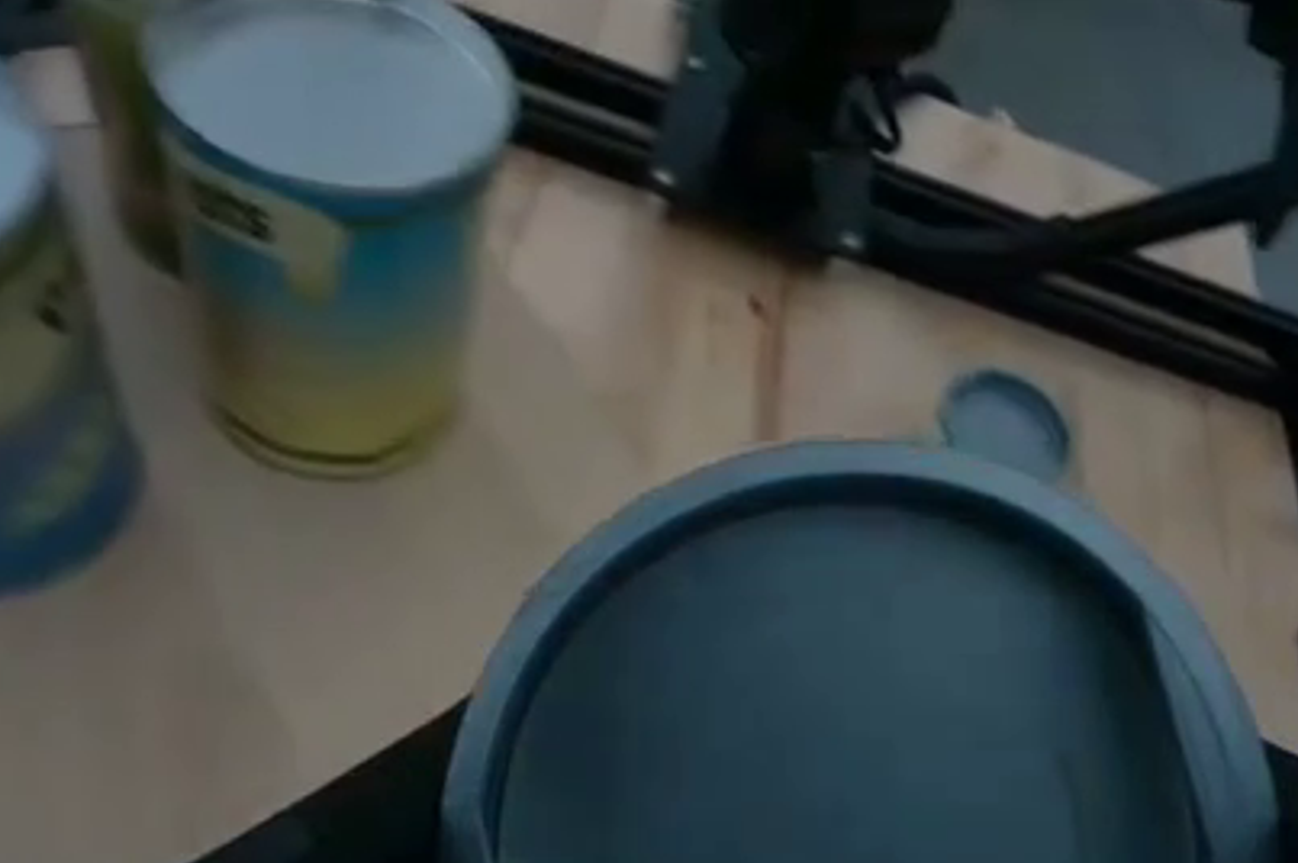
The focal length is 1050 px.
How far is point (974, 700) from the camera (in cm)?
8.8
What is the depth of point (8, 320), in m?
0.176
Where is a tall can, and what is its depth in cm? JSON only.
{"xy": [336, 94], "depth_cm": 20.0}
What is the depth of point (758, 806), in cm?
8.6
